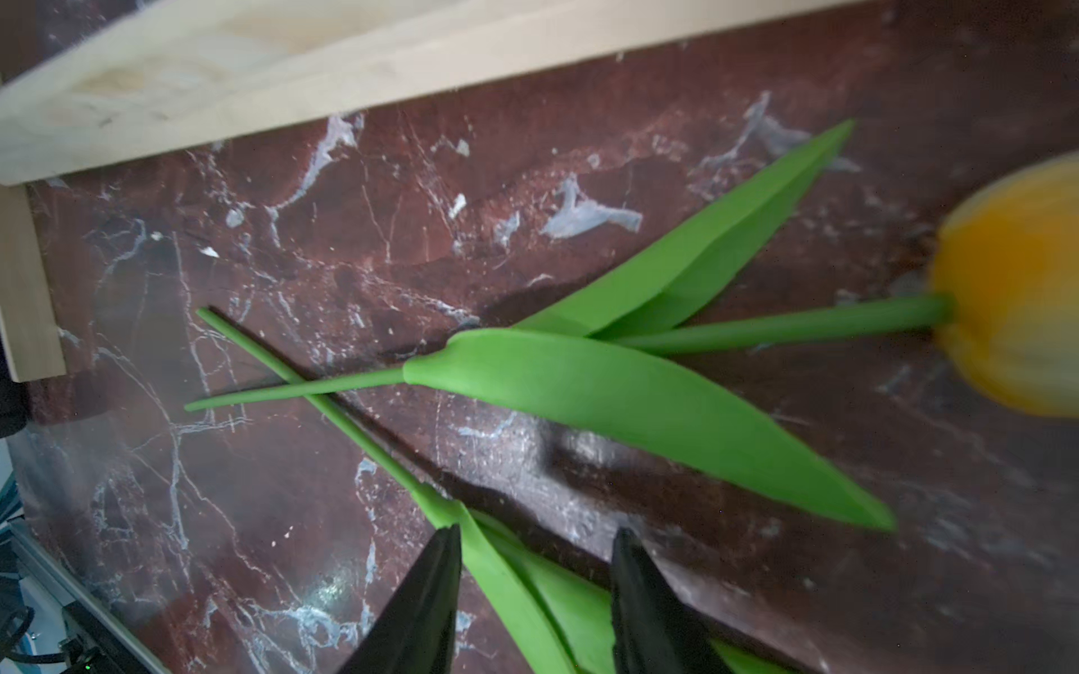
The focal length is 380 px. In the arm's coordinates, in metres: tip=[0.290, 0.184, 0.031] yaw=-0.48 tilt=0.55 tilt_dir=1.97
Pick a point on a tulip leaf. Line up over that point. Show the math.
Tulip leaf: at (526, 601)
Where the gripper would land: (562, 504)
Offset right in the picture ≈ -0.006 m
Offset up in the picture ≈ -0.022 m
Picture right, in the arm's axes = (cos(yaw), sin(yaw)) = (cos(-0.48), sin(-0.48)) = (0.887, -0.462)
Picture up, in the arm's axes = (-sin(yaw), cos(yaw)) = (0.462, 0.887)
Move = offset right × picture right + offset up × picture up = -0.006 × (0.887, -0.462) + (-0.022) × (0.462, 0.887) = (-0.015, -0.017) m
Target = tip + move = (0.290, 0.184) + (-0.015, -0.017) = (0.275, 0.167) m
Length of the move = √((-0.015)² + (-0.017)²) = 0.023 m
Lined up before the move (within 0.02 m)? 0.023 ≥ 0.02, so no
